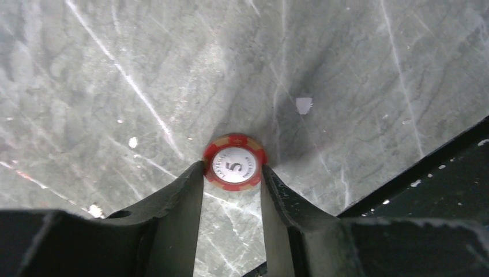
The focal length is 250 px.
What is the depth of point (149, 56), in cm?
12.9
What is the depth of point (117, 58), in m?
0.131
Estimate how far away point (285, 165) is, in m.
0.152
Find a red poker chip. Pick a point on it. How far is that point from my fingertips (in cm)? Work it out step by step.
Where the fingertips would meet: at (233, 169), depth ~ 14.9 cm
Red poker chip: at (234, 156), depth ~ 14.7 cm
Forward = object depth - fingertip depth = 14.7 - 14.9 = -0.2 cm
Right of the fingertips ~ 0.1 cm
Down from the fingertips ~ -0.8 cm
Straight-line distance = sqrt(forward**2 + right**2 + down**2) = sqrt((-0.2)**2 + 0.1**2 + (-0.8)**2) = 0.8 cm
